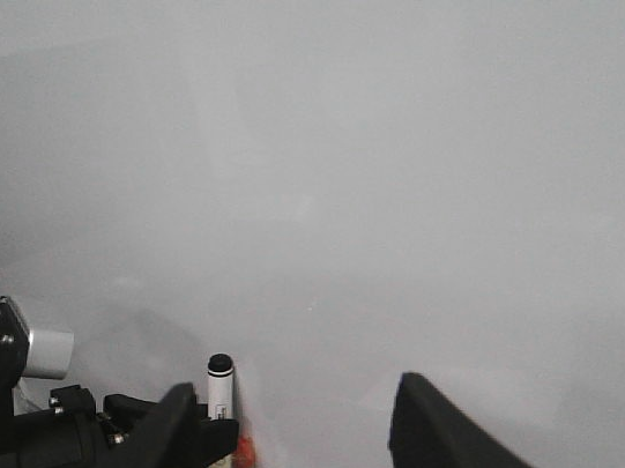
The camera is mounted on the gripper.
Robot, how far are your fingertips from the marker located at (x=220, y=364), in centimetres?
23.2 centimetres
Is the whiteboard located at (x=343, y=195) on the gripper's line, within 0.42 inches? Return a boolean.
false
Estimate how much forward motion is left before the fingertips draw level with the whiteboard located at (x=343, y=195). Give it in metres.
0.133 metres
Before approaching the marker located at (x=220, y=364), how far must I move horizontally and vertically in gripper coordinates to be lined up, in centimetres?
left by 4.5 centimetres, down by 10.6 centimetres
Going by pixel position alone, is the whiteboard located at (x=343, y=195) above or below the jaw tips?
above
